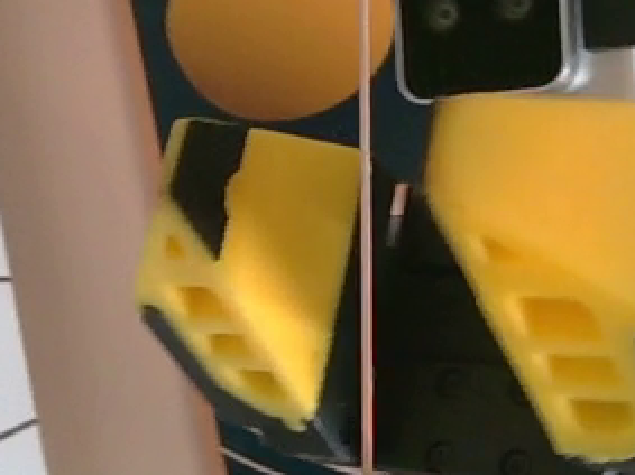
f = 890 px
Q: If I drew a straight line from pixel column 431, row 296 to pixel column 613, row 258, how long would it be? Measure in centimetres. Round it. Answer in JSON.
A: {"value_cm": 8}
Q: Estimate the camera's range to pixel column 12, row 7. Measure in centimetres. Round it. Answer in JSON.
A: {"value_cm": 71}
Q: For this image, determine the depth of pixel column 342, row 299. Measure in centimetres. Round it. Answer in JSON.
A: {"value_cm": 18}
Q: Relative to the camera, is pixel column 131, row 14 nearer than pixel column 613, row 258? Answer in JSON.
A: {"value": false}
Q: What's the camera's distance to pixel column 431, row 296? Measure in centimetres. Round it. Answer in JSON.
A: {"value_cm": 19}
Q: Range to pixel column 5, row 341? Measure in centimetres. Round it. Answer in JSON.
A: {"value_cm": 60}
